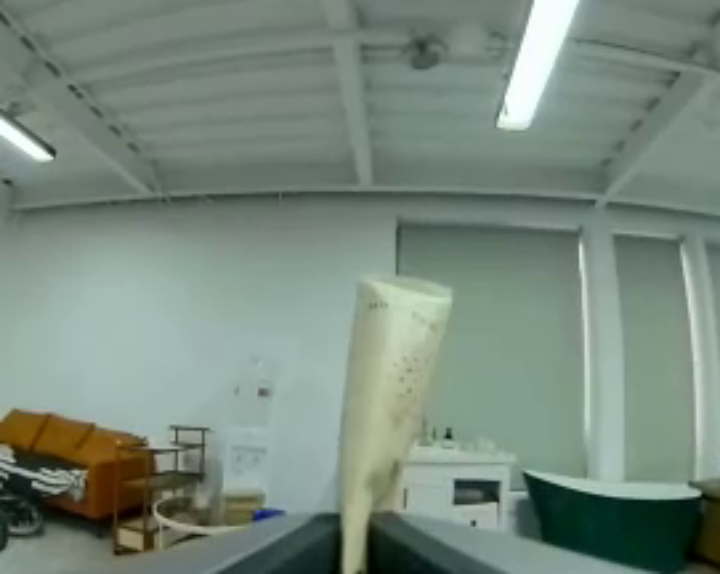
**How far away from the viewer does the point at (131,267) sit? Tell me briefly.**
3.33 metres or so.

**Check if the point at (139,83) is closer to camera than the point at (341,285).**
yes

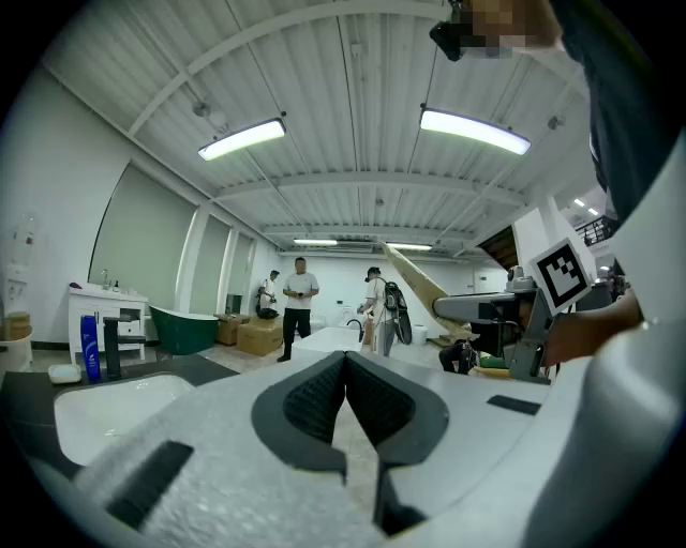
**How far away from the viewer does the point at (353,143) sit? Tell me briefly.**
1.66 metres or so.

**Check if the point at (312,154) is closer to camera than the point at (362,198).**
yes

